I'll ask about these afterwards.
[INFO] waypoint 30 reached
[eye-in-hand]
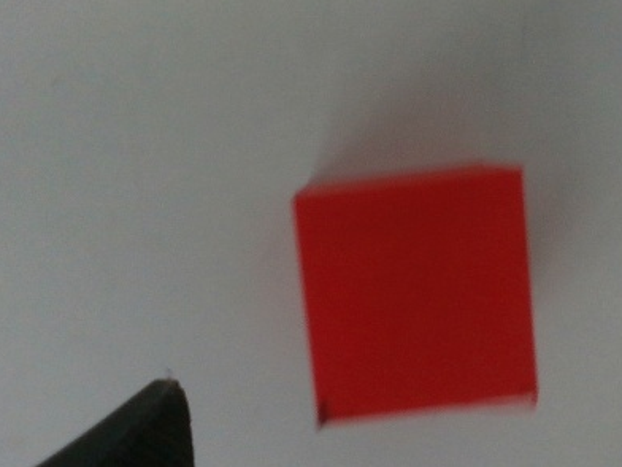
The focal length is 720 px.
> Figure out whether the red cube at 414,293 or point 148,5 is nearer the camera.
the red cube at 414,293
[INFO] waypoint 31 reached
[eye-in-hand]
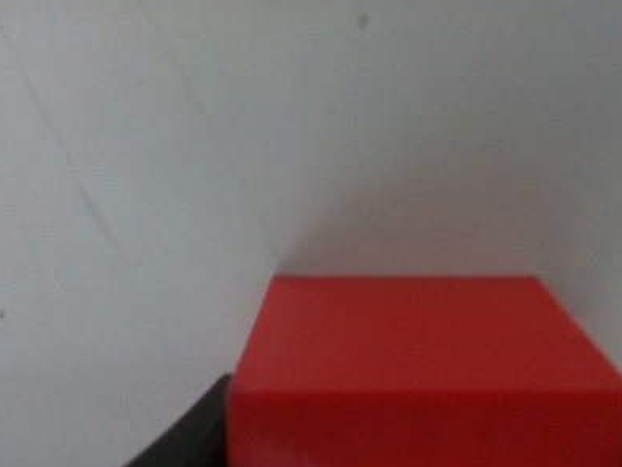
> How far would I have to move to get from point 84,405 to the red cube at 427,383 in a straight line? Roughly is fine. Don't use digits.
eighty millimetres
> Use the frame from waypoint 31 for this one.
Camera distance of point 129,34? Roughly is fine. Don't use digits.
one hundred twenty-seven millimetres
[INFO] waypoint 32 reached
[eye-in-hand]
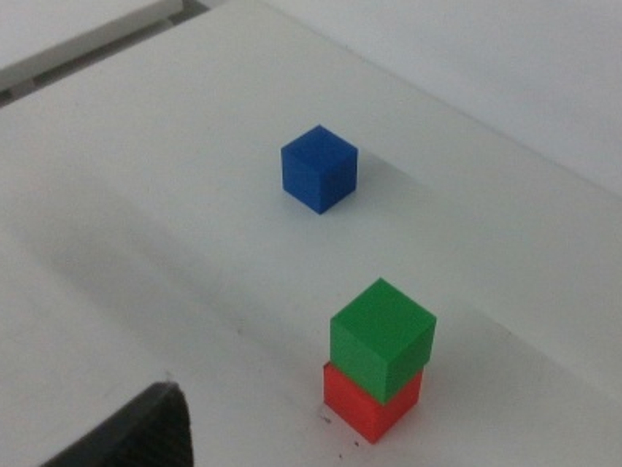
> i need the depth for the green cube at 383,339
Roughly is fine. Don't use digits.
four hundred fifty-two millimetres
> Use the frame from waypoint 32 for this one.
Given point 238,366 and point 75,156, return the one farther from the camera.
point 75,156
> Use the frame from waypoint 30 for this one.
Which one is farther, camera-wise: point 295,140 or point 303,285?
point 295,140
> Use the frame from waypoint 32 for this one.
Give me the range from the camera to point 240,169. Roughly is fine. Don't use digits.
seven hundred two millimetres
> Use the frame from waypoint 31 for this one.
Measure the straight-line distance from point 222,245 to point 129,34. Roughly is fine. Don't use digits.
forty millimetres
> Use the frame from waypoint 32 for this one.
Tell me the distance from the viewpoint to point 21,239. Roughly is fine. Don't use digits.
six hundred fifty-two millimetres
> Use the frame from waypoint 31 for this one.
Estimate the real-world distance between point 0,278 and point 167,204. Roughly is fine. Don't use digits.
thirty-four millimetres
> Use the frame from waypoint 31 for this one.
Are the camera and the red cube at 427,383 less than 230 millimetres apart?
yes
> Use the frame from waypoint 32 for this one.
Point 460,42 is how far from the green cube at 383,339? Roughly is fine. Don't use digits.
three hundred eighty-nine millimetres
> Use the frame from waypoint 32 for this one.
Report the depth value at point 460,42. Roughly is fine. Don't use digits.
seven hundred twenty-one millimetres
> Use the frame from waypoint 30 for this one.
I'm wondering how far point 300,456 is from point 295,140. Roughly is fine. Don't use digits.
ninety-four millimetres
